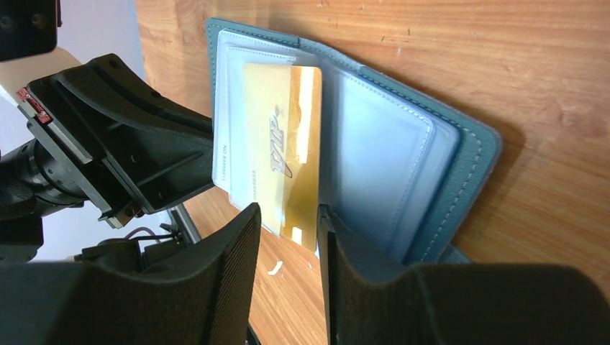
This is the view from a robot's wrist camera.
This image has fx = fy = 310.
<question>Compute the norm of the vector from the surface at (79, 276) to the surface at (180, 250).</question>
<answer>My estimate is 50.8 cm.</answer>
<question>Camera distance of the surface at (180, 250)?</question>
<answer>The camera is 49.6 cm from the surface at (180, 250).</answer>
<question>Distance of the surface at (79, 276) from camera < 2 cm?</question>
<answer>no</answer>
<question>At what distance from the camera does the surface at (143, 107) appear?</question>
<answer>20.2 cm or so.</answer>
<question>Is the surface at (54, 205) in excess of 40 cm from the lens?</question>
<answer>no</answer>
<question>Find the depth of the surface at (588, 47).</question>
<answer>Around 6.7 cm.</answer>
